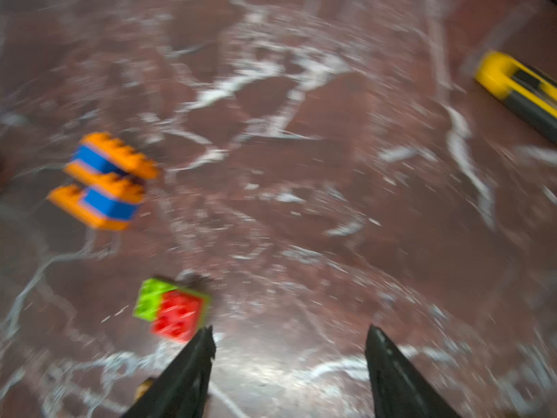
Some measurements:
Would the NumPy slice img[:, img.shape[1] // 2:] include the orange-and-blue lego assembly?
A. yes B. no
B

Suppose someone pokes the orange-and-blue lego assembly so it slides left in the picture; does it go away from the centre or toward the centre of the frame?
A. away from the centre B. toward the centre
A

